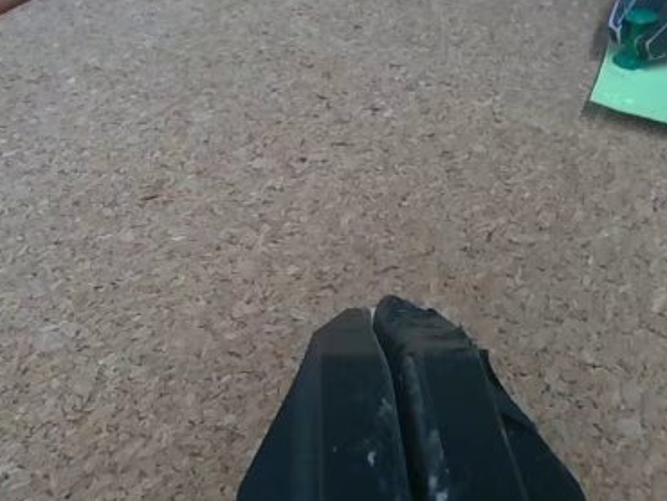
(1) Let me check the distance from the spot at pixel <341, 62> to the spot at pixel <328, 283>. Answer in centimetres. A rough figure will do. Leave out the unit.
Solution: 7
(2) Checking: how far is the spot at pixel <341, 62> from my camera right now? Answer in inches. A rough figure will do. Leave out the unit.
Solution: 7
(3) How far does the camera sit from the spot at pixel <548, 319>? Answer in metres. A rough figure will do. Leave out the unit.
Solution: 0.11
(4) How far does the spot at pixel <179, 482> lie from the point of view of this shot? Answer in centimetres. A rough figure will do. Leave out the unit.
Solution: 10
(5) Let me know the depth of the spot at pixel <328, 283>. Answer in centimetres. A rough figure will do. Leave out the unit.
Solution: 12
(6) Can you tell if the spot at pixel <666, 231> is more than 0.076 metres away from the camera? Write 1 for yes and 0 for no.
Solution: 1
